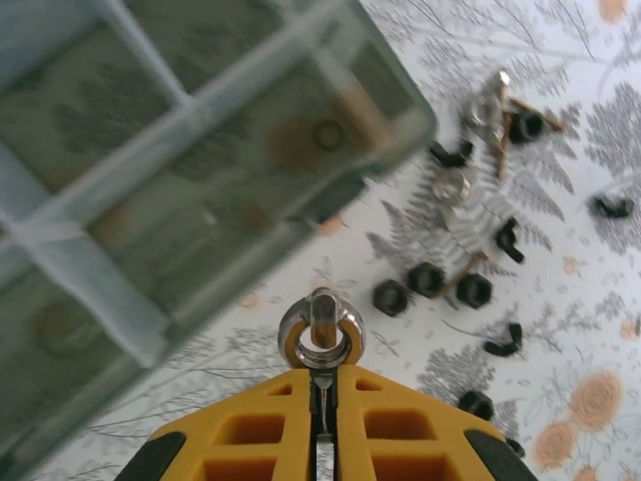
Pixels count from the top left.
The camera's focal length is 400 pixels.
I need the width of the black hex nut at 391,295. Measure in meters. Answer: Approximately 0.020 m
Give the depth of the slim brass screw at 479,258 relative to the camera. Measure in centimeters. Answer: Approximately 22.7 cm
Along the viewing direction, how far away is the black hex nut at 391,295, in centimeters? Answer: Approximately 21.6 cm
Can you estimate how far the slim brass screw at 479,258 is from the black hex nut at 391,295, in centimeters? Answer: Approximately 5.8 cm
